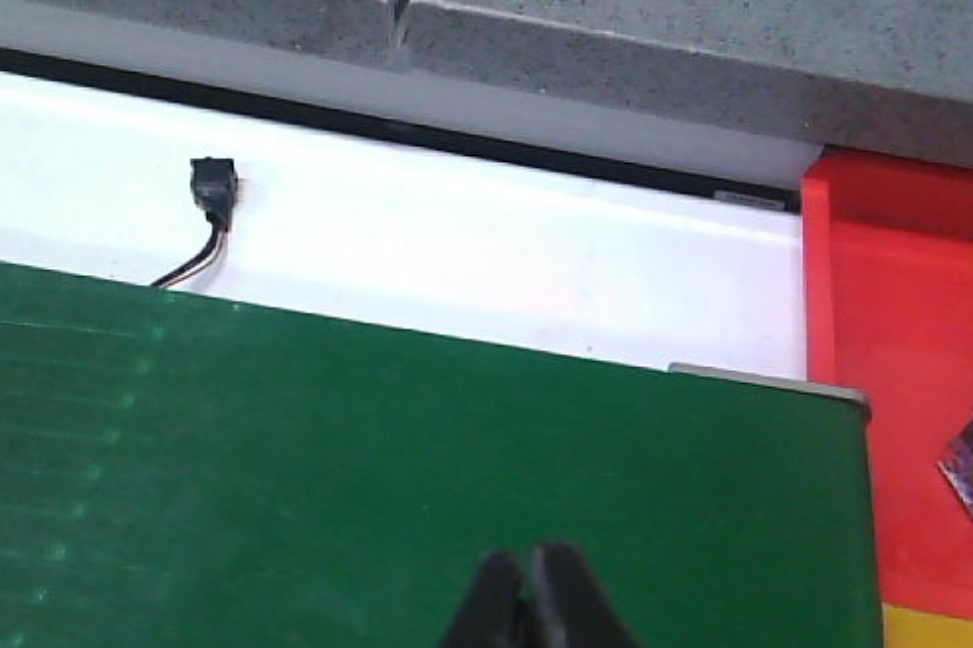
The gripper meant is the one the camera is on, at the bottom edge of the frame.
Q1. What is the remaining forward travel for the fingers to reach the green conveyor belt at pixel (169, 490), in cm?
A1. About 19.2 cm

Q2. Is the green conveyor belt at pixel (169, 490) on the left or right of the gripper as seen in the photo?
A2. Left

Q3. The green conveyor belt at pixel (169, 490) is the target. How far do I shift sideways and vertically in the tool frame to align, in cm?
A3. 12.2 cm left, 8.6 cm down

